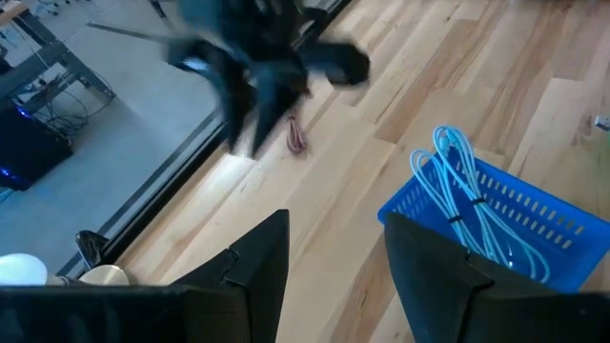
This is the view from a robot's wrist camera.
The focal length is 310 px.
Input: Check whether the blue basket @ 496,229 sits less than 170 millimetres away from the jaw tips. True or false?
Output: False.
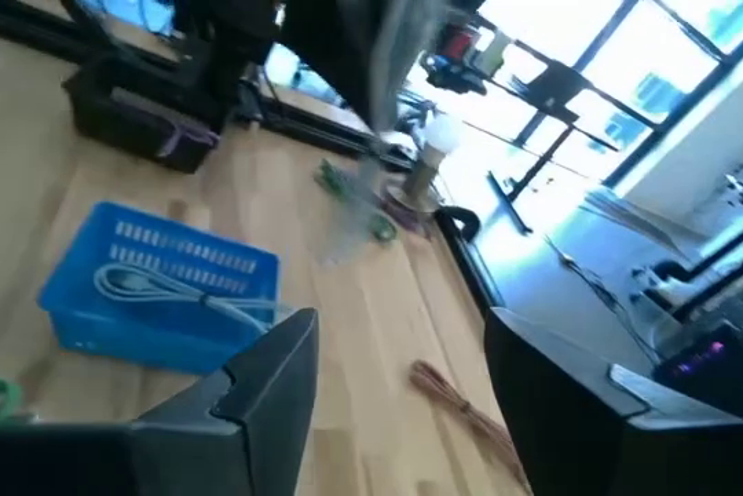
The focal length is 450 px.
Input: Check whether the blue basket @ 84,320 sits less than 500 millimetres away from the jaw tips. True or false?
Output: True.
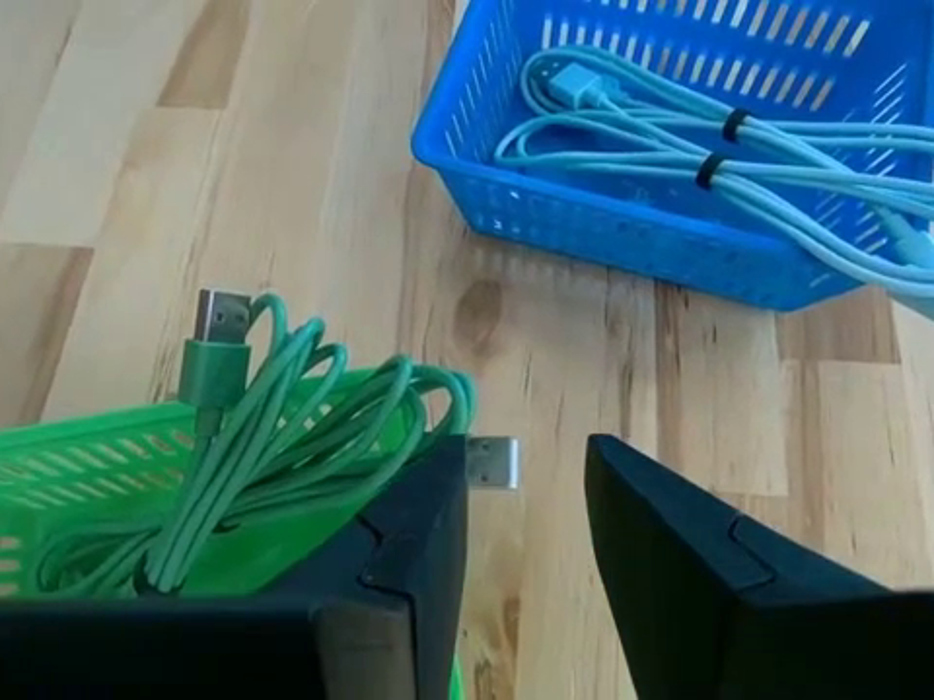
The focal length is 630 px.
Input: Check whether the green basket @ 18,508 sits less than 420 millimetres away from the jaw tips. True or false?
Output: True.
